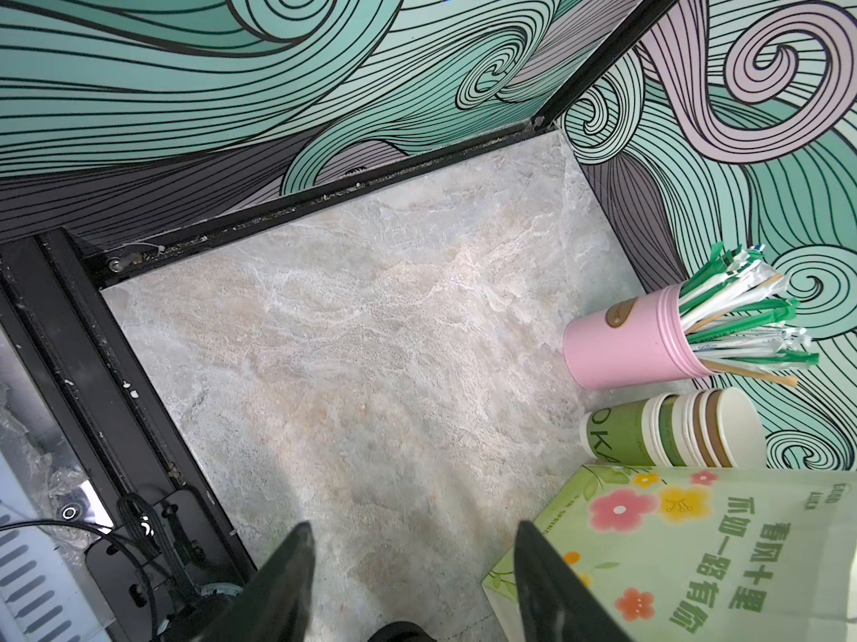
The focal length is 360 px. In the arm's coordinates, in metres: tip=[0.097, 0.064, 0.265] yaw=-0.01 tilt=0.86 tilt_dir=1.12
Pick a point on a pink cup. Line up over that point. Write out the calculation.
Pink cup: at (627, 346)
Spot straight below the gripper: (282, 468)
Offset right in the image ≈ 0.380 m
Offset up in the image ≈ 0.127 m
Image right, in the arm's axes = (cos(yaw), sin(yaw)) = (cos(-0.01), sin(-0.01)) = (1.000, -0.010)
Image up, in the arm's axes = (-sin(yaw), cos(yaw)) = (0.010, 1.000)
Move = offset right × image right + offset up × image up = 0.380 × (1.000, -0.010) + 0.127 × (0.010, 1.000) = (0.381, 0.123) m
New position = tip + move = (0.097, 0.064) + (0.381, 0.123) = (0.478, 0.187) m
Distance to move = √(0.381² + 0.123²) = 0.400 m
Lined up to begin with (within 0.02 m)? 0.400 ≥ 0.02, so no
